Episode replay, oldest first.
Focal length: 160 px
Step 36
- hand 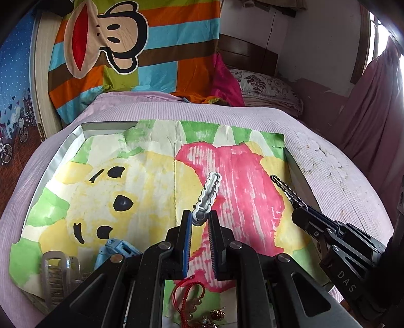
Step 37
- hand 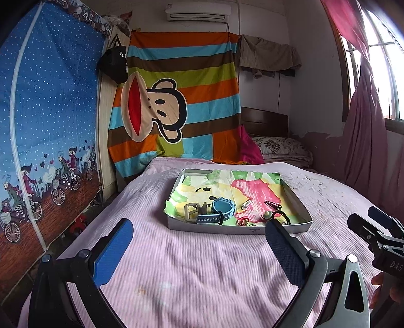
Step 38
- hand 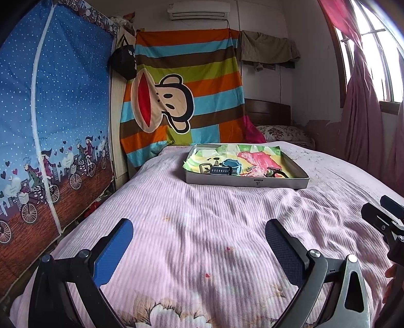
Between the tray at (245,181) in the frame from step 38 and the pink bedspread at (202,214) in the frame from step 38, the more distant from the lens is the tray.
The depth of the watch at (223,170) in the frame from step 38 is 37.2 cm.
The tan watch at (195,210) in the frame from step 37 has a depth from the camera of 33.9 cm.
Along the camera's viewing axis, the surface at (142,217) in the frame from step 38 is 22.2 cm out.
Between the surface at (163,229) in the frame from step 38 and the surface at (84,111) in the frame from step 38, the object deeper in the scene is the surface at (84,111) in the frame from step 38.
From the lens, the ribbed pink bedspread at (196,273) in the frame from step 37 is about 21.0 cm away.
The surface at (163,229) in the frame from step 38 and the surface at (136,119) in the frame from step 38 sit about 137.4 cm from each other.
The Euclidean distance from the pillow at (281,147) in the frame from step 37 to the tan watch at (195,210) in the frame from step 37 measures 121.2 cm.
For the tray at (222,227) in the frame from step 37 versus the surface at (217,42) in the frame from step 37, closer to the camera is the tray at (222,227) in the frame from step 37.
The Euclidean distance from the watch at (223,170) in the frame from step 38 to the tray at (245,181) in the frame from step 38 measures 6.0 cm.
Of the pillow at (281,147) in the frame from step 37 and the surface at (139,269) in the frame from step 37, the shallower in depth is the surface at (139,269) in the frame from step 37.
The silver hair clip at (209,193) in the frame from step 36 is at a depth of 13.4 cm.
